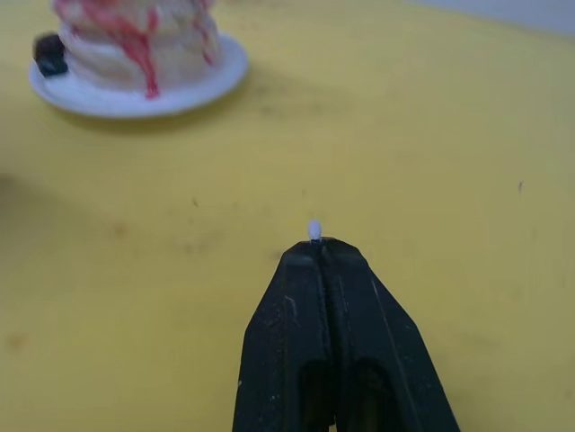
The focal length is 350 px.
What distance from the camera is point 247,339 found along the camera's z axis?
65mm

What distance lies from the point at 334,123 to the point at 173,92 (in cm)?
8.9

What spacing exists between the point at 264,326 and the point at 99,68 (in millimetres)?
171

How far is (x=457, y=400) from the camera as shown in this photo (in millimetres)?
104

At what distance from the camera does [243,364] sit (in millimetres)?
61

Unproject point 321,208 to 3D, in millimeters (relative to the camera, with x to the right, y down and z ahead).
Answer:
(16, -2, 154)

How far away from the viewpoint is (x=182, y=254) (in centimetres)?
13.3

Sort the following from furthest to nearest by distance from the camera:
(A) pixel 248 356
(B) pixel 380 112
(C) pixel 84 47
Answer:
(B) pixel 380 112 → (C) pixel 84 47 → (A) pixel 248 356

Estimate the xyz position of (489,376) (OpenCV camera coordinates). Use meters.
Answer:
(0.065, 0.052, 0.110)

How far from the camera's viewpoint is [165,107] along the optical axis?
17.9 cm

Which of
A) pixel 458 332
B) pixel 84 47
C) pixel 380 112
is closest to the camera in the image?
pixel 458 332

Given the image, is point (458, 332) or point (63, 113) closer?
point (458, 332)

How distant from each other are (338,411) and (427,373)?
0.060ft

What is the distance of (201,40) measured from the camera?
185 millimetres

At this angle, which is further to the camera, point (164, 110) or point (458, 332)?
point (164, 110)

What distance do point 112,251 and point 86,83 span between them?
0.106m

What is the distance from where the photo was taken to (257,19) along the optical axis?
30.4cm

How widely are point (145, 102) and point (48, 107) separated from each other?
0.061 metres

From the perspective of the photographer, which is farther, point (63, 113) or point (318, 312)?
point (63, 113)

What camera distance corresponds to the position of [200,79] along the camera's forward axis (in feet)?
0.629

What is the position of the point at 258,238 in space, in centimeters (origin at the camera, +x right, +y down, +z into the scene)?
(-1.1, 1.0, 14.0)

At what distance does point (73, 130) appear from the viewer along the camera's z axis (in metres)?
0.180

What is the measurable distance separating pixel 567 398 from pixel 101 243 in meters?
0.166
